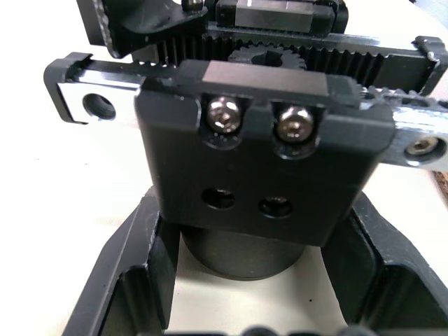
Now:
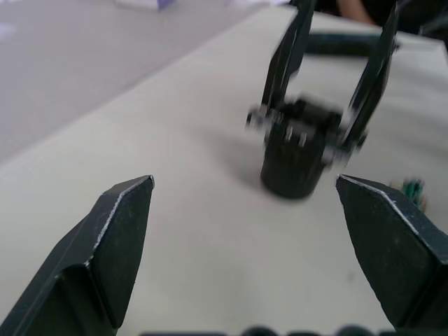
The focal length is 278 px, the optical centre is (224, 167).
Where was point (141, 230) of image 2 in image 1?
on the gripper
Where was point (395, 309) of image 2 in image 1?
on the gripper
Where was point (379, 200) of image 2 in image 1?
on the gripper
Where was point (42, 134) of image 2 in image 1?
out of view
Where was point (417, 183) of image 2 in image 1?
out of view
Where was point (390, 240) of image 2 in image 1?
on the gripper
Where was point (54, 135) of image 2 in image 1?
out of view
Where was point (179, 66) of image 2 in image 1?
out of view
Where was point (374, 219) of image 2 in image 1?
on the gripper
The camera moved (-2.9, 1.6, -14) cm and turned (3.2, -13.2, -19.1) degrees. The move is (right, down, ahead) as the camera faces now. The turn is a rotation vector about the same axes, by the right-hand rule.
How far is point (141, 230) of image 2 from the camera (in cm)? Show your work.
Same point in image 1: it moves with the camera, so can't triangulate
Estimated depth ≈ 8.5 cm
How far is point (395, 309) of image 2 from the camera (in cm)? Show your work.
Same point in image 1: it moves with the camera, so can't triangulate
Estimated depth ≈ 7.0 cm
